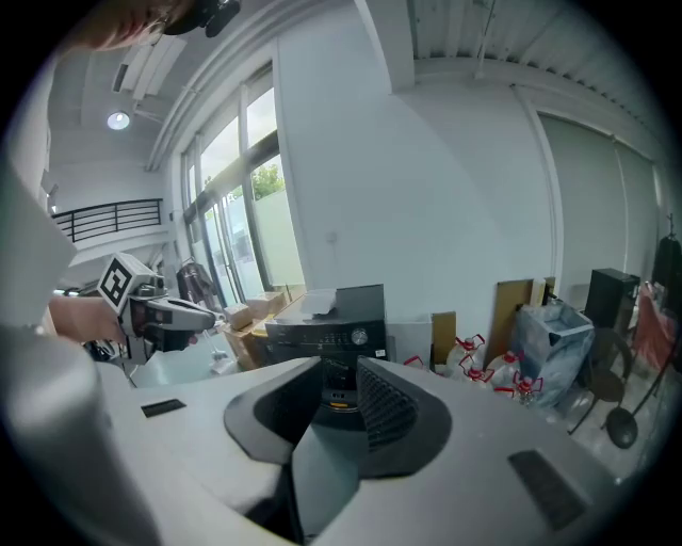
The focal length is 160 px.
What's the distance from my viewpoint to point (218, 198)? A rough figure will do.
About 2.4 m.
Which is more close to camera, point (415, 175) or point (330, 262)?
Point (415, 175).
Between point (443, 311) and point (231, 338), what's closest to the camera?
Point (443, 311).
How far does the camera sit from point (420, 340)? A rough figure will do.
About 1.2 m.
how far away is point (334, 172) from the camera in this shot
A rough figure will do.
About 1.3 m.
